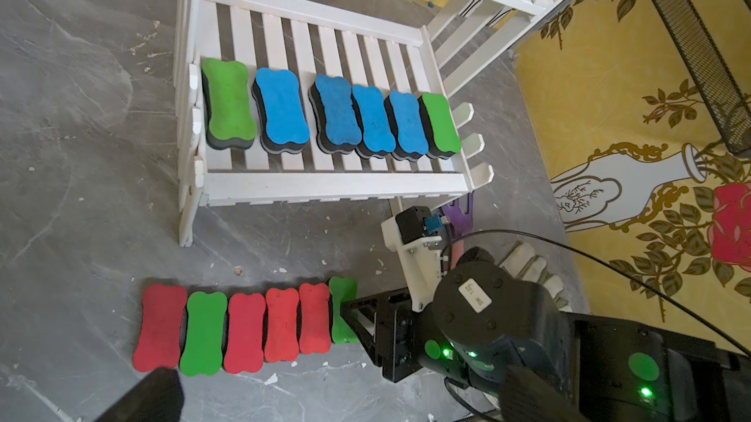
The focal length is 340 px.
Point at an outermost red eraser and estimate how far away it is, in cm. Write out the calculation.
Position in the image: (165, 300)
Edges: (141, 326), (180, 331)
Size in pixels = √((180 - 141)² + (331 - 326)²) = 39 px
Real size ≈ 3.5 cm
Distance from the camera = focal length × real size / size in pixels = 340 × 3.5 / 39 = 30.5 cm
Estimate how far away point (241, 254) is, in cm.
39.1
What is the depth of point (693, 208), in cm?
57.0
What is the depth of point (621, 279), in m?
0.66
